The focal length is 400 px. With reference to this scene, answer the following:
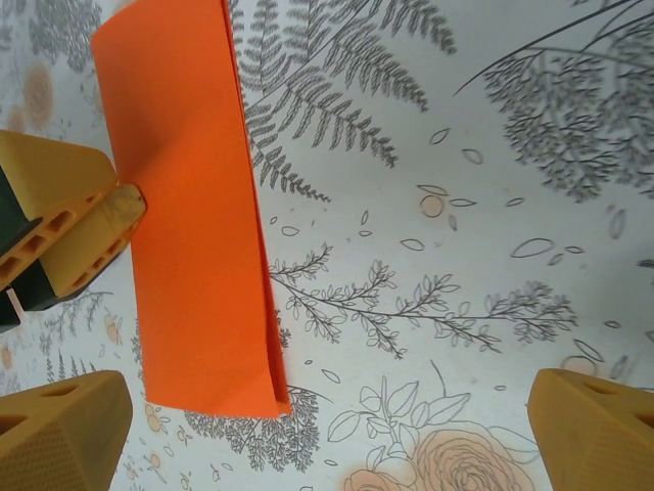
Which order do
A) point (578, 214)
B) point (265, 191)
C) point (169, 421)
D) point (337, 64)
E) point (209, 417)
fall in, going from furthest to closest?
point (169, 421), point (209, 417), point (265, 191), point (337, 64), point (578, 214)

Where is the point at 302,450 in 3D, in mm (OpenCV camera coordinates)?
(-11, 88, 171)

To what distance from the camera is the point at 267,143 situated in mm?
163

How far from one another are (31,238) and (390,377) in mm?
144

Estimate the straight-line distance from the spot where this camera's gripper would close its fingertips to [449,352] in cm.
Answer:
5.4

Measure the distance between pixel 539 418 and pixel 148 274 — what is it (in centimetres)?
18.9

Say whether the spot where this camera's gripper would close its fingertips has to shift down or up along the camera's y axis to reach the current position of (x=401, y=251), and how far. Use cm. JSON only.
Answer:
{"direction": "up", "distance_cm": 3.2}

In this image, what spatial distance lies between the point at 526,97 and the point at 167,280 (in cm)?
17.5

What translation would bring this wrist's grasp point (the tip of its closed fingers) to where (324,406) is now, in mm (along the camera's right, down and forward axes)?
(-2, 31, 68)

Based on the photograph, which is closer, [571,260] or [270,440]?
[571,260]

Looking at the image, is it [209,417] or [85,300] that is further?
[85,300]

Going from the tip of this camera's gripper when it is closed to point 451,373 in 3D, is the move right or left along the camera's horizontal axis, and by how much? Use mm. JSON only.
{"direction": "right", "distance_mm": 40}

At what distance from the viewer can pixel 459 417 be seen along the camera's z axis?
0.13 m

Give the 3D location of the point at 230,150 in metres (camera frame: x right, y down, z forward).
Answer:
(-0.042, -0.040, 0.173)

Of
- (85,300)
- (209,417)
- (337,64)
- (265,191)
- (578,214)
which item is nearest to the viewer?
(578,214)

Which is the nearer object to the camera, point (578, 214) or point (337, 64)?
point (578, 214)

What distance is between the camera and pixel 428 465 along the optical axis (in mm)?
140

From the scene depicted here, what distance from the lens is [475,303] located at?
12.5 centimetres

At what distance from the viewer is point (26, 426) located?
0.223 feet

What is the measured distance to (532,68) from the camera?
0.11 metres

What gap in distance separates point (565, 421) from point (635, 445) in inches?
0.72

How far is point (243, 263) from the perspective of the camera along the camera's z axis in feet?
0.57

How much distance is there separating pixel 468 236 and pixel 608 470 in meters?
0.07

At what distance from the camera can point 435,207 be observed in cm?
12.8

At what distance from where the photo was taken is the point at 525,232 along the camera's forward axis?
11.5 cm

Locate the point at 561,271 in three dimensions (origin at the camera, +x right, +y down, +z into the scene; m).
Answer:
(0.065, 0.007, 0.111)

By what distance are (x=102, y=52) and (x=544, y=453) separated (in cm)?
25.9
